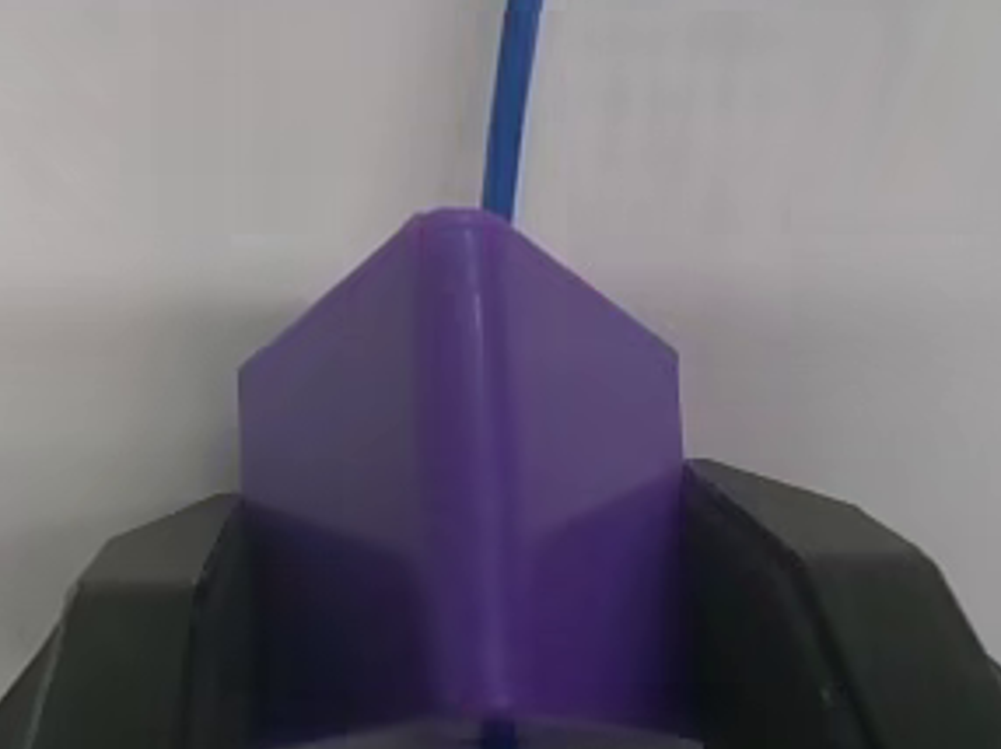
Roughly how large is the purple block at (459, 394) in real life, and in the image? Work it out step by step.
Physical size ≈ 3.0 cm
Endpoints: (452, 210), (473, 721)
Size in pixels = √((473 - 452)² + (721 - 210)²) = 511 px
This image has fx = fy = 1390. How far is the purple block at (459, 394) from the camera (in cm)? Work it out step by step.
Distance = focal length · physical size / size in pixels = 1390 · 3.0 / 511 = 8.2 cm
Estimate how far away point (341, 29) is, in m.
0.12
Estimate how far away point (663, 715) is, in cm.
8.5
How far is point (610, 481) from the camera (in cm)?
8.6
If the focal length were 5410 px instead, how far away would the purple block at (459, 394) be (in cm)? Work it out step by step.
Distance = focal length · physical size / size in pixels = 5410 · 3.0 / 511 = 31.8 cm
